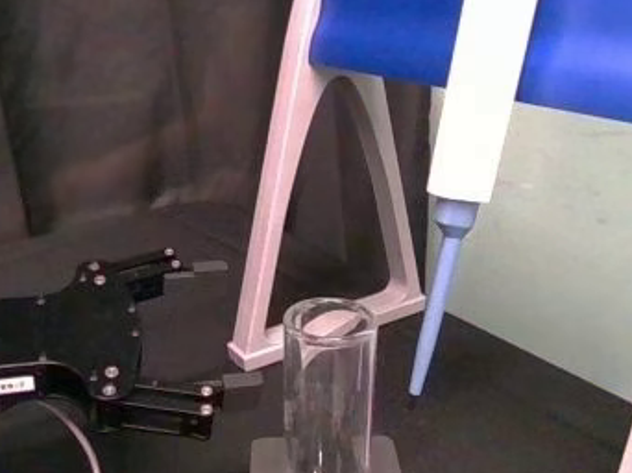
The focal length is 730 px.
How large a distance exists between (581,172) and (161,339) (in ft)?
1.608

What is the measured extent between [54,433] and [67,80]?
40.1 cm

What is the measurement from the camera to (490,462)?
430 millimetres

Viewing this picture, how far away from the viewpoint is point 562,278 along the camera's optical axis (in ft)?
2.785

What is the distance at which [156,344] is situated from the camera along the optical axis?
21.35 inches

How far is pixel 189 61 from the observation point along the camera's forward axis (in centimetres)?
77.7

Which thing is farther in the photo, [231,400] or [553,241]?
[553,241]

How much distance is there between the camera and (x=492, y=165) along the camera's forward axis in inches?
12.89

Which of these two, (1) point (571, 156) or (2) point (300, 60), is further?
(1) point (571, 156)

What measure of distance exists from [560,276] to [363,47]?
0.522 meters

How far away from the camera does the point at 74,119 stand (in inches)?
28.79

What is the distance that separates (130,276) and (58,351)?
0.216 feet

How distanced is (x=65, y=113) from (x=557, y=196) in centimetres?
53.7

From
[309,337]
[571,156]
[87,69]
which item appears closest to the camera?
[309,337]

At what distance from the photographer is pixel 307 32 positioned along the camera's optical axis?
1.494 ft

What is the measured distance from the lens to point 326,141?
0.916 meters

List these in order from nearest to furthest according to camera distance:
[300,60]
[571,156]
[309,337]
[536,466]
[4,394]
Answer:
[309,337] → [4,394] → [536,466] → [300,60] → [571,156]

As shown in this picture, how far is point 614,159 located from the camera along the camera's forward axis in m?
0.762

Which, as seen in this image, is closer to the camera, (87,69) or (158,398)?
(158,398)

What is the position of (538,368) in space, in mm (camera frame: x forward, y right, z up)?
(517, 154, -92)

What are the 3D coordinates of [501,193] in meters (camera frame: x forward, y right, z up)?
(0.880, 0.219, 0.052)

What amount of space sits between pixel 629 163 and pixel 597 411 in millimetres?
361

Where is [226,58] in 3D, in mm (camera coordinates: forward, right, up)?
(792, -99, 196)
